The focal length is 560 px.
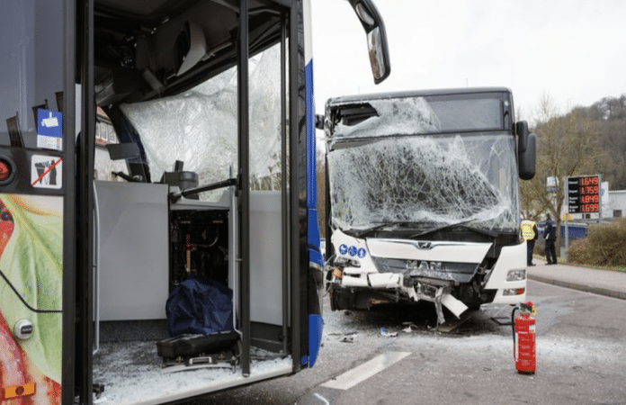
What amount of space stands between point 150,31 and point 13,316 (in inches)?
124

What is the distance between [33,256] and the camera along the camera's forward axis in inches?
94.0

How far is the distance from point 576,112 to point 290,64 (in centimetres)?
2697

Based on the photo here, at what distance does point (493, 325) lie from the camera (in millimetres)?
7844

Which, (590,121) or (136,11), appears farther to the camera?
(590,121)

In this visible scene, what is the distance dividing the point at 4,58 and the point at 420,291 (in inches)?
224

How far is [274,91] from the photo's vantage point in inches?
149

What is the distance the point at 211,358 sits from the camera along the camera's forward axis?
3578mm

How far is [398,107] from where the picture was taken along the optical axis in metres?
7.50

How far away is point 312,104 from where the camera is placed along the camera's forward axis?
374 centimetres

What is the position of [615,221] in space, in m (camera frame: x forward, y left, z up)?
(16.75, -9.10, -0.58)

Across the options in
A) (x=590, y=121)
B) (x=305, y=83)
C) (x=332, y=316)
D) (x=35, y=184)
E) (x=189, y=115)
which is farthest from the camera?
(x=590, y=121)

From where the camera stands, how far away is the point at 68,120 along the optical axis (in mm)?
2531

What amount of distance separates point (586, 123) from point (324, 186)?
22504 mm

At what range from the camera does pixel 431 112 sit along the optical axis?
737 cm

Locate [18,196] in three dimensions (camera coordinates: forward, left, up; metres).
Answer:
(2.33, 1.23, 0.02)

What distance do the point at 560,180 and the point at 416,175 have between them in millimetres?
20113

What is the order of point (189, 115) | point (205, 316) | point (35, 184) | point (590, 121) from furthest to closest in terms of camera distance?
point (590, 121)
point (189, 115)
point (205, 316)
point (35, 184)

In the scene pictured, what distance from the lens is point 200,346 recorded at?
3.63m

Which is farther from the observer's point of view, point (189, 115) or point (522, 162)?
point (522, 162)

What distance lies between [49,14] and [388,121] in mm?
5488

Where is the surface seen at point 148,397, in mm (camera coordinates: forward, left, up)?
(2904, 856, -1015)
